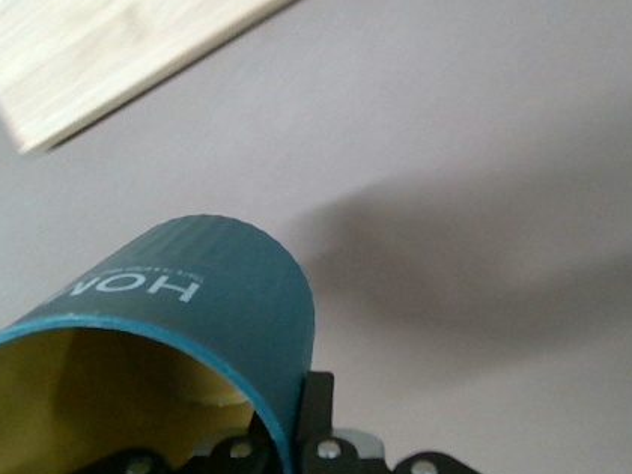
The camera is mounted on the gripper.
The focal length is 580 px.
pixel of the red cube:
Not in the image
sensor-to-small dark teal mug near (179, 297) distance:
135 millimeters
farther target (the surface at (464, 435), the surface at (203, 452)):
The surface at (464, 435)
